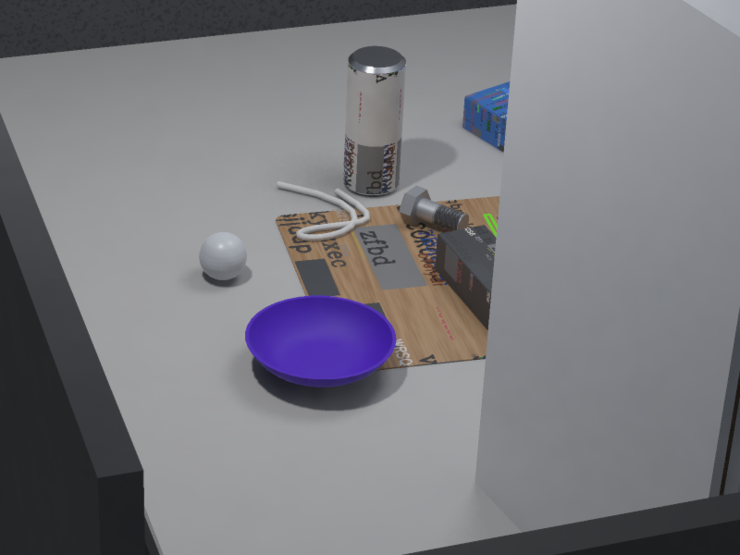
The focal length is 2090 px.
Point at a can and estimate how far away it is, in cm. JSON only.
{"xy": [374, 120], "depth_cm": 190.1}
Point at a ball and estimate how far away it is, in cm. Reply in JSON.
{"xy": [223, 255], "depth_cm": 178.7}
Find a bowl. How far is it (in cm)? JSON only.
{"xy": [320, 340], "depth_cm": 173.0}
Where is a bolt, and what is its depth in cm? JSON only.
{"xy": [430, 211], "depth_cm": 188.5}
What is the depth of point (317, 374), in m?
1.689
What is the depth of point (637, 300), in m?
1.327
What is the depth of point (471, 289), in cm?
177.6
